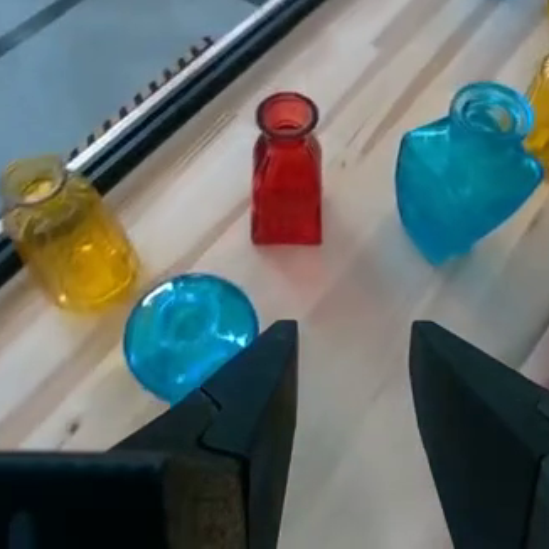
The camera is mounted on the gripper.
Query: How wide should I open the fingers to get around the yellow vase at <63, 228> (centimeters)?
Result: about 5.3 centimetres
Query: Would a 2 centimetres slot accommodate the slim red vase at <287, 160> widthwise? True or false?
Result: false
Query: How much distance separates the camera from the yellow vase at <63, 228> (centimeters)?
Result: about 30.5 centimetres
